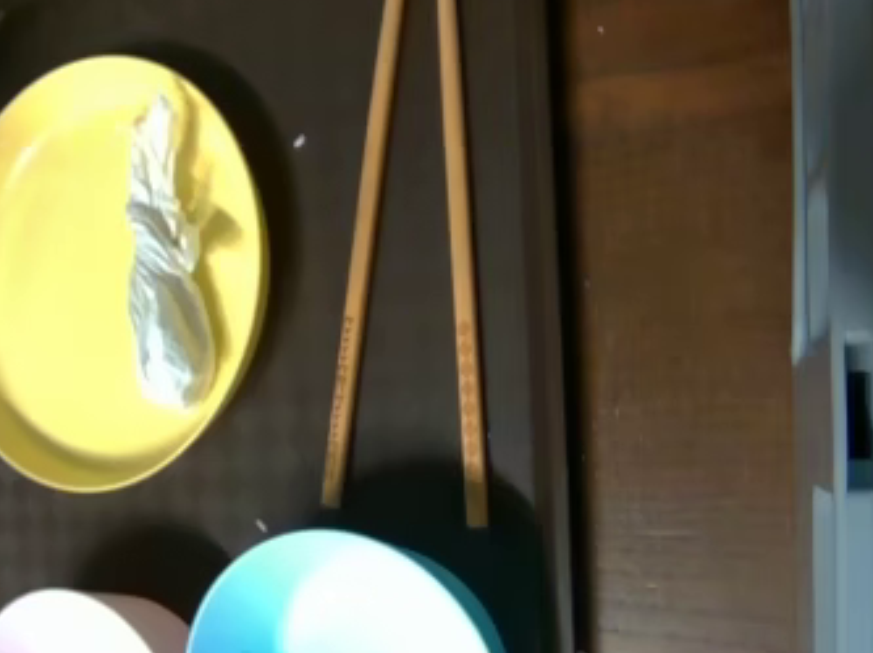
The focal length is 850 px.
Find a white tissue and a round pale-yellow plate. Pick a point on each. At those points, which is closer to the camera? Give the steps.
White tissue: pixel (163, 297), depth ≈ 33.6 cm
Round pale-yellow plate: pixel (38, 245), depth ≈ 39.9 cm
Depths: 33.6 < 39.9
Answer: white tissue
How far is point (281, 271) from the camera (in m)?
0.339
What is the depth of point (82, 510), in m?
0.395
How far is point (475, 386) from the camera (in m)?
0.299
